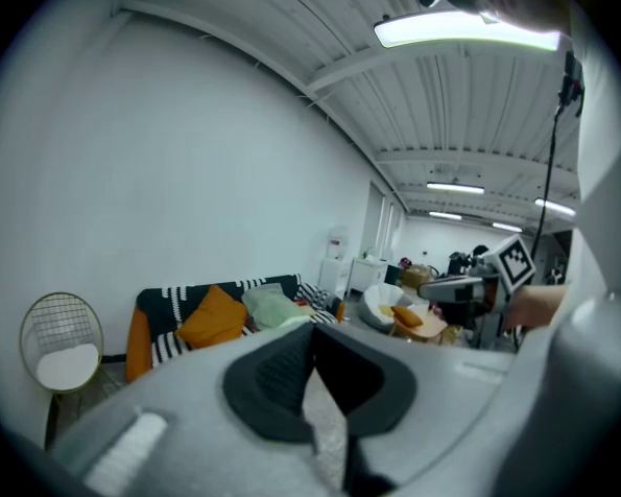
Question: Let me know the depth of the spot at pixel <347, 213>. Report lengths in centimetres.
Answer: 261.9cm.

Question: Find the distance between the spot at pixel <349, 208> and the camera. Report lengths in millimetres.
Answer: 2630mm.

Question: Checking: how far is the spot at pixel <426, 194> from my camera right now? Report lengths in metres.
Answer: 4.004m.

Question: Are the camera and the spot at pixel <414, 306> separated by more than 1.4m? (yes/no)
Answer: Yes.

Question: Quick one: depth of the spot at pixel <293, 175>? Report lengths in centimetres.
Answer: 167.5cm.

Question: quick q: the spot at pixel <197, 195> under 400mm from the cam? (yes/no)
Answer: No.

